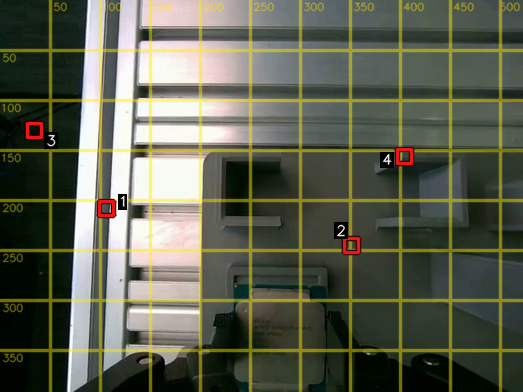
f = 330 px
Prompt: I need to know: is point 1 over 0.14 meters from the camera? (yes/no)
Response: yes

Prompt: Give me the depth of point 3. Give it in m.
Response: 1.089 meters

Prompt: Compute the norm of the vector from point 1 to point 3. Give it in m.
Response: 1.125 meters

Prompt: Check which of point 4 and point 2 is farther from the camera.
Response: point 2

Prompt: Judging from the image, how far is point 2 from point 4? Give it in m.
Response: 0.063 meters

